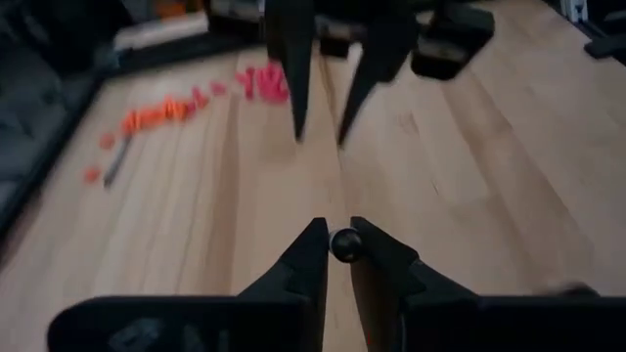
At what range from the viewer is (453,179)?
306 mm

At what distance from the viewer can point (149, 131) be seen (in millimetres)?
446

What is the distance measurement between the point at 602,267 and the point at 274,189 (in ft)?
0.932

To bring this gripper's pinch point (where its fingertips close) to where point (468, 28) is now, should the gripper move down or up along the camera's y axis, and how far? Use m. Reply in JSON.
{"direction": "up", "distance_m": 0.108}

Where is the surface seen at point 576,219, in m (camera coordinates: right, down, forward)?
(0.217, 0.034, 0.260)

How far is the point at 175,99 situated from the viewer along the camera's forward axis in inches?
19.13

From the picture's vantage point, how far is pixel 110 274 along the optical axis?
1.019 ft

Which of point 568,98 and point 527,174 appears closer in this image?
point 527,174

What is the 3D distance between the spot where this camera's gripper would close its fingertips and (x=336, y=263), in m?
0.175

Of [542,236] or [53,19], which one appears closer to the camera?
[542,236]

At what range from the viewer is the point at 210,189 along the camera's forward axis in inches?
14.01

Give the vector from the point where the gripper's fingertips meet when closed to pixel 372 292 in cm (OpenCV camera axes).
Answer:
(0.4, 0.9, -3.1)

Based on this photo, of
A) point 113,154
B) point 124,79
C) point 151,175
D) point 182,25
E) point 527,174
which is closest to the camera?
point 527,174

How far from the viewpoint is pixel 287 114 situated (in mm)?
414

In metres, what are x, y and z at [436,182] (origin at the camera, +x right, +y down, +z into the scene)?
(0.118, 0.003, 0.307)

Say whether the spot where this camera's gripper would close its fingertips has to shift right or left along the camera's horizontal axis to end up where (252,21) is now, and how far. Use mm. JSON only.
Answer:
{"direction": "left", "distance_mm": 52}

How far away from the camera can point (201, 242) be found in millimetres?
315

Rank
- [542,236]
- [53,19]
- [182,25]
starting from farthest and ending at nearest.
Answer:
[53,19] → [182,25] → [542,236]

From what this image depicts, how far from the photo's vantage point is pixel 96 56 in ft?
7.990

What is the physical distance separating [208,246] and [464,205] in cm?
24.4

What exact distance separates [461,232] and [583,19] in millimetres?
385

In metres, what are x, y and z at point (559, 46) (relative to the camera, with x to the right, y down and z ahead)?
(0.313, -0.169, 0.400)

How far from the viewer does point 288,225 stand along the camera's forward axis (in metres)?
0.309

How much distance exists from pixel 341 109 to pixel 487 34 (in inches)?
8.83

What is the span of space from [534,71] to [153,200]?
1.568 ft
